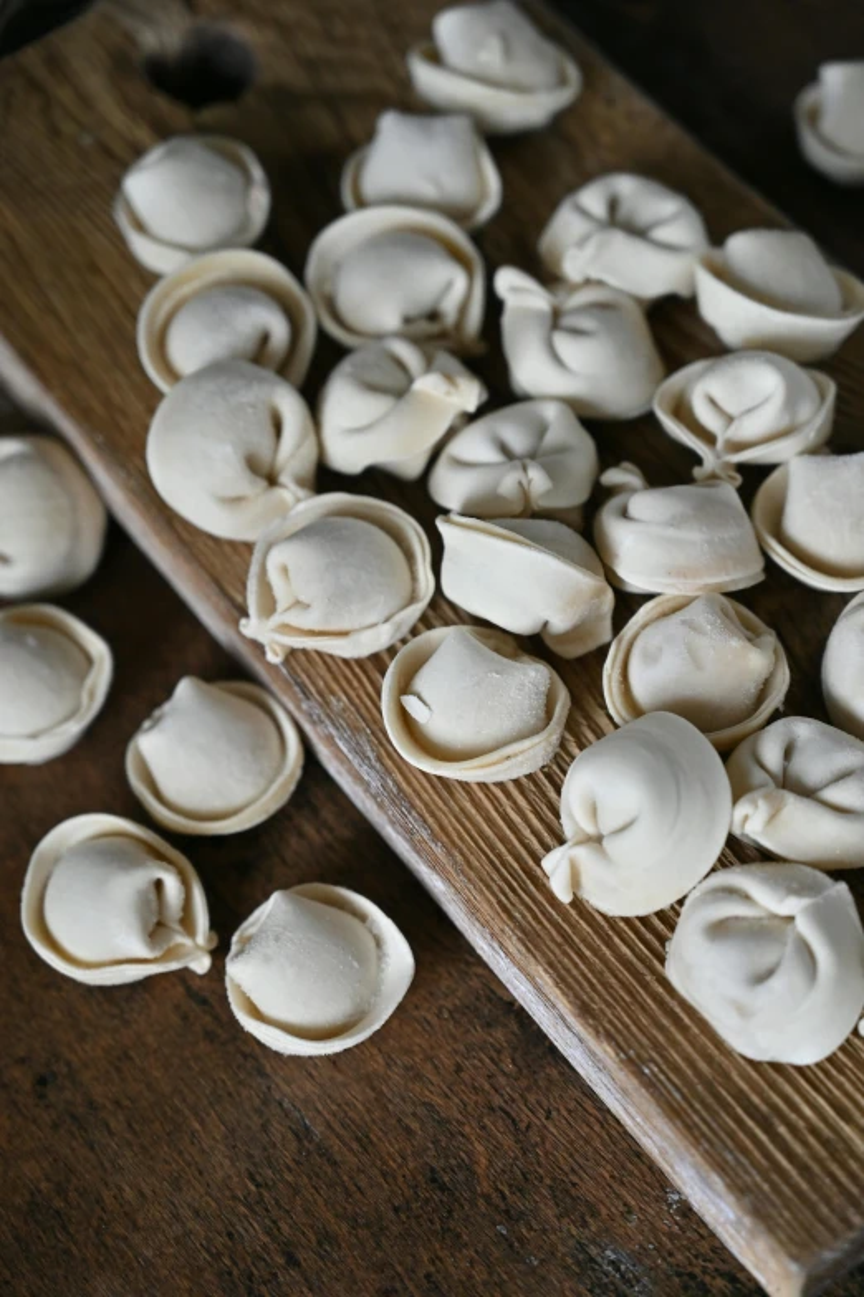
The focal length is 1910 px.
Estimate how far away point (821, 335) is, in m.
0.403
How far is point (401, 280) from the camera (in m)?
0.409
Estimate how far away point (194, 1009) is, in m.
0.380
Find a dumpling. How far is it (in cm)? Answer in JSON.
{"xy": [641, 818], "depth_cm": 33.9}
